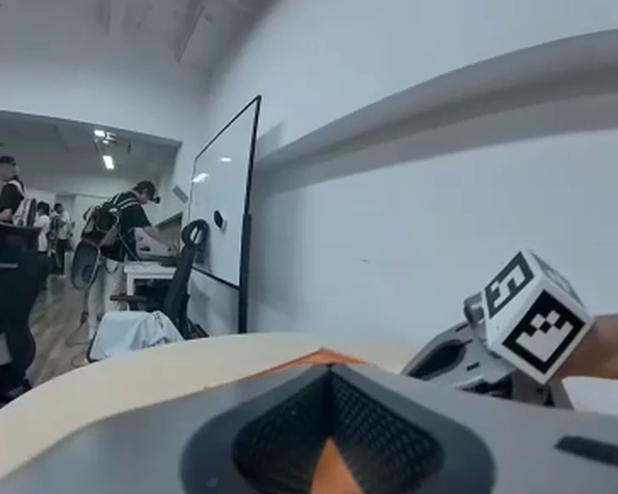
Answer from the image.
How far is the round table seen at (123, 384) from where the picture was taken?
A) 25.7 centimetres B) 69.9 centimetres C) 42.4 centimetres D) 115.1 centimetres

C) 42.4 centimetres

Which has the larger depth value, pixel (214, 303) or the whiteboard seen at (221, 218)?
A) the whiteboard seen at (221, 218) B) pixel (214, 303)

B) pixel (214, 303)

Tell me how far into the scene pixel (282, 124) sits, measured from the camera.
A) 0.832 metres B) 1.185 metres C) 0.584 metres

B) 1.185 metres

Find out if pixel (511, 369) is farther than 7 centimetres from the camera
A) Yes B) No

A) Yes

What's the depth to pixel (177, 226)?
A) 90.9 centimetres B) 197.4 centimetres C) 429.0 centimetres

C) 429.0 centimetres

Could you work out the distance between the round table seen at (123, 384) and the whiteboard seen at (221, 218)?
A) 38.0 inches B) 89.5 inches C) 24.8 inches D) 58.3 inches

A) 38.0 inches

